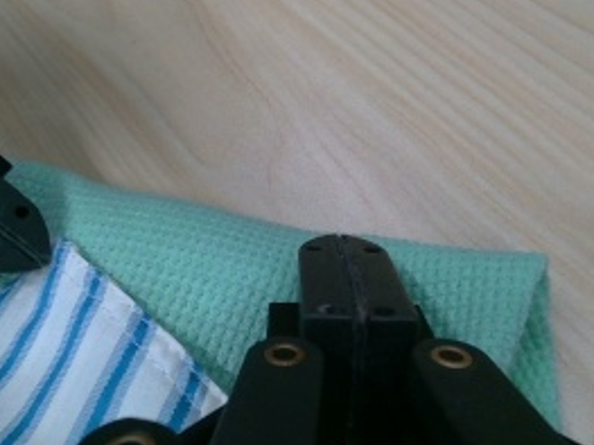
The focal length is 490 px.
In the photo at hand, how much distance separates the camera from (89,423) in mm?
99

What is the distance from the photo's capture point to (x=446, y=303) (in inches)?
3.67

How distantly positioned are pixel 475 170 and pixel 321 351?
3.44 inches

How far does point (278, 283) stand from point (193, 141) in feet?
0.23

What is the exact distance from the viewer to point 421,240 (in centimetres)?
13.0

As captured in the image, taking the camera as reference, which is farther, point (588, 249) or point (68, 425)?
point (588, 249)

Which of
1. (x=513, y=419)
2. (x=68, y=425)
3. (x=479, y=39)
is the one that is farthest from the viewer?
(x=479, y=39)

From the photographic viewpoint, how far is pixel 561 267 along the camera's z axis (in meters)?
0.12

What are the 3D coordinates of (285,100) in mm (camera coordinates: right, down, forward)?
(-4, -38, 155)

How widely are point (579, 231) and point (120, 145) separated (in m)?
0.13

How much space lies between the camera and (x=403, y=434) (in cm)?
7.4

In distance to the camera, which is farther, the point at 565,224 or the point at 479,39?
the point at 479,39

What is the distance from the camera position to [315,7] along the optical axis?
0.17 metres

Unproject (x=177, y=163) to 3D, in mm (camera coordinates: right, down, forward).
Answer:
(-36, -17, 146)

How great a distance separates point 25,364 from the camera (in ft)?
0.36

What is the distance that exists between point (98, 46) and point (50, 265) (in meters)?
0.09

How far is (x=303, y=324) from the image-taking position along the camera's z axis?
0.07m

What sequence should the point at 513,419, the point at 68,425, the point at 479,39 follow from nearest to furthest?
the point at 513,419
the point at 68,425
the point at 479,39

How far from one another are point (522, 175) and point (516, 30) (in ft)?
0.19

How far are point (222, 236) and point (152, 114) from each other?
2.83 inches

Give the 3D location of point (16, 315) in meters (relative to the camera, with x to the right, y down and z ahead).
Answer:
(-0.067, 0.022, 0.114)

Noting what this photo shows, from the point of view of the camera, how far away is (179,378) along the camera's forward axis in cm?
8.8
